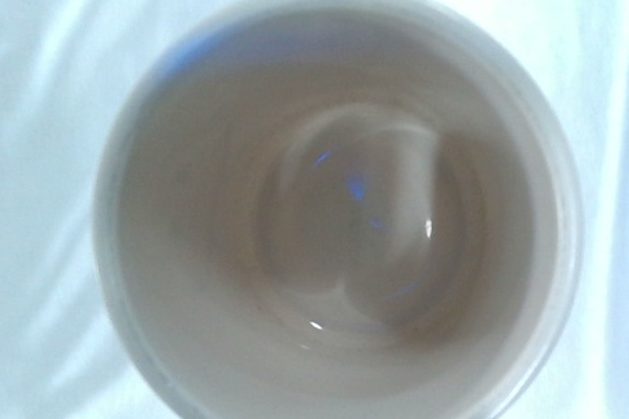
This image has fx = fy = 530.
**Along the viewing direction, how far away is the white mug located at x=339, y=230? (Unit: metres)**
about 0.193 metres

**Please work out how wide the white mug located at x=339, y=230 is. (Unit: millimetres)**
about 106 millimetres

